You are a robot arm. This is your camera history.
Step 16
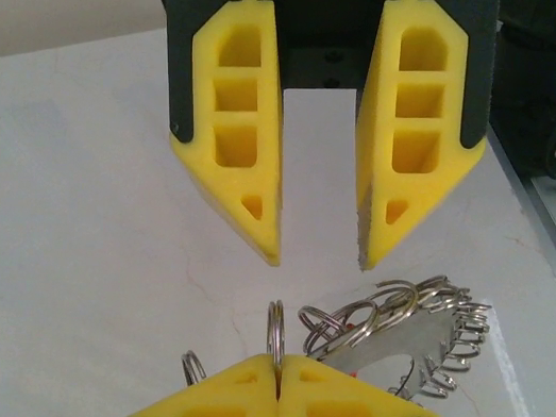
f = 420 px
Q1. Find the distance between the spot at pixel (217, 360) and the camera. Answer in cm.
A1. 28.4 cm

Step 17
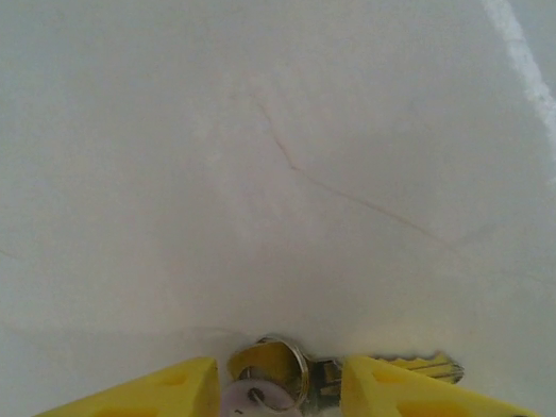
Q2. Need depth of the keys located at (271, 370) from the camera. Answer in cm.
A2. 9.7 cm

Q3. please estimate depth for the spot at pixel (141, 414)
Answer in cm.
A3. 7.0 cm

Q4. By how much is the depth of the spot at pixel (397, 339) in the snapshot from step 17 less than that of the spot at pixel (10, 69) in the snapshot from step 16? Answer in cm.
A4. 48.5 cm

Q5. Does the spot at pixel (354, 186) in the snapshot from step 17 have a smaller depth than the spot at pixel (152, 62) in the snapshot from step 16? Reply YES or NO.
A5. YES

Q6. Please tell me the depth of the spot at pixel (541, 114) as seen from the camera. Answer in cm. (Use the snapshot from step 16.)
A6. 36.3 cm

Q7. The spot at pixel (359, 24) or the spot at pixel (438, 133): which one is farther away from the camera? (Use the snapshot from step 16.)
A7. the spot at pixel (359, 24)

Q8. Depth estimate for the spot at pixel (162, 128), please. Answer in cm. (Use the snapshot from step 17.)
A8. 10.1 cm

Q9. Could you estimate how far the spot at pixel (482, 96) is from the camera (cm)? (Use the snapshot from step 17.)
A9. 8.7 cm

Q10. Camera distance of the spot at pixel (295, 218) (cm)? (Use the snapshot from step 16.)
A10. 34.9 cm

